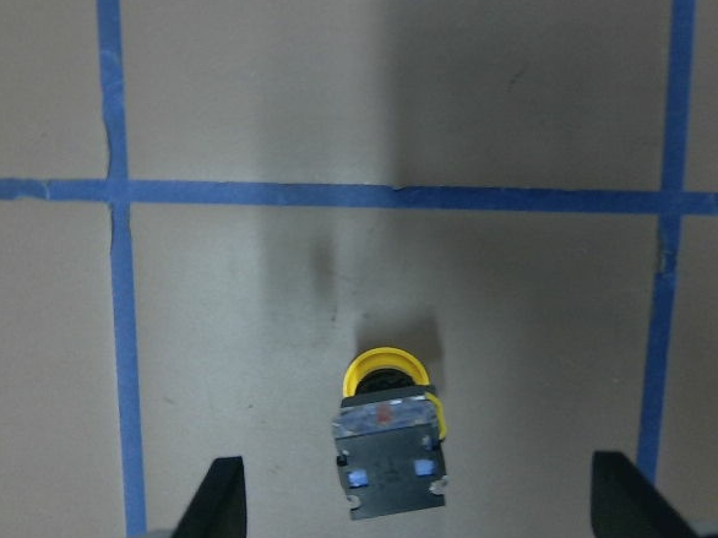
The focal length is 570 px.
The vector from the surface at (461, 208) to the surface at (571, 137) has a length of 5.5 centimeters.
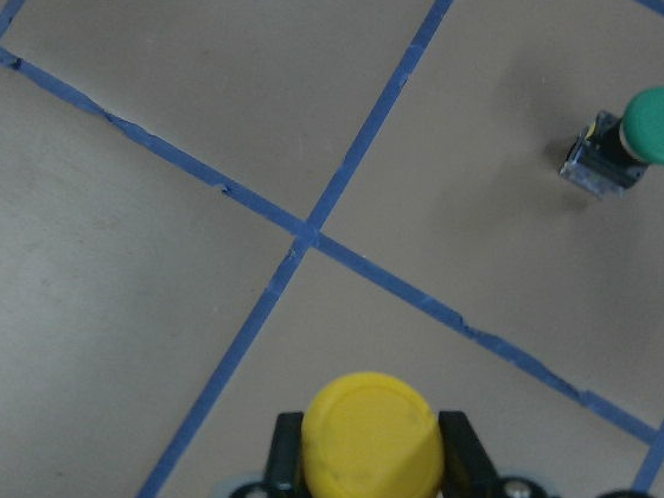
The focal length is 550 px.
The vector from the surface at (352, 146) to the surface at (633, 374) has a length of 21.5 centimeters.
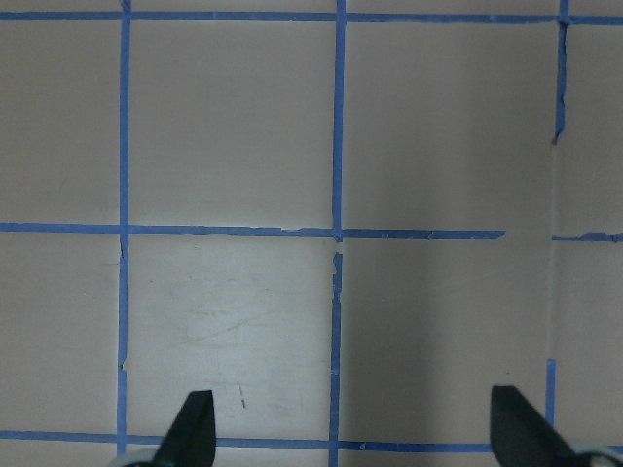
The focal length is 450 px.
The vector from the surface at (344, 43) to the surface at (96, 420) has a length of 51.1 centimeters.
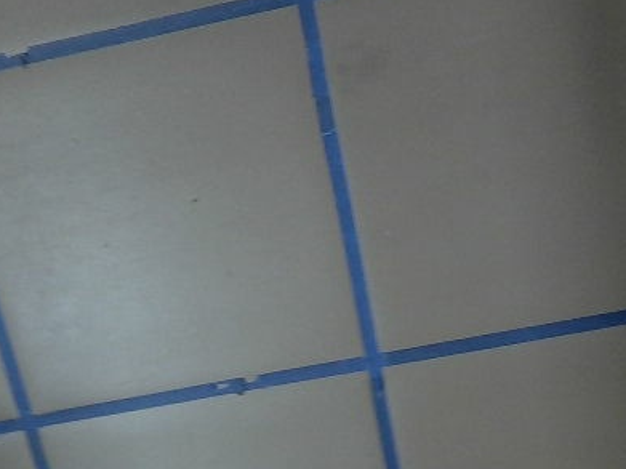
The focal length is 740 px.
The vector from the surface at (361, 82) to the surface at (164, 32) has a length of 12.6 centimeters.
